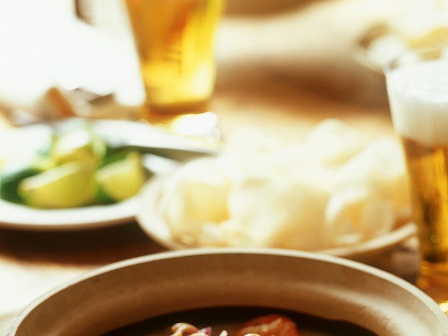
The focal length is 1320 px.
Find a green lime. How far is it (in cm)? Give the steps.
Location: (59, 187)
Edge pixels: (19, 193), (93, 182)
Span in pixels = √((93 − 19)² + (193 − 182)²) = 75 px
Physical span ≈ 4.7 cm
Depth = focal length × physical span / span in pixels = 1320 × 4.7 / 75 = 82.7 cm
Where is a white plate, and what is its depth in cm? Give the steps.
Location: (171, 242)
Edge pixels: (138, 214), (414, 234)
Span in pixels = √((414 − 138)² + (234 − 214)²) = 277 px
Physical span ≈ 15.5 cm
Depth = focal length × physical span / span in pixels = 1320 × 15.5 / 277 = 73.9 cm
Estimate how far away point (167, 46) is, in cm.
97.3
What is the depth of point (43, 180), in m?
0.83
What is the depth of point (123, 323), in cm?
60.4
